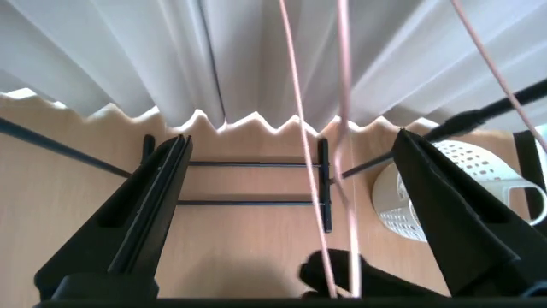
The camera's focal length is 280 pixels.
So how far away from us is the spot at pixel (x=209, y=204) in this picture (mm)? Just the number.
1156
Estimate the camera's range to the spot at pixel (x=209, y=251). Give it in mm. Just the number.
1119
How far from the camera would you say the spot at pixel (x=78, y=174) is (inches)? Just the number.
45.4
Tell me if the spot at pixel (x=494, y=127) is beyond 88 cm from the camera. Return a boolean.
True
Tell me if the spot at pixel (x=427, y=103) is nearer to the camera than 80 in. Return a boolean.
True
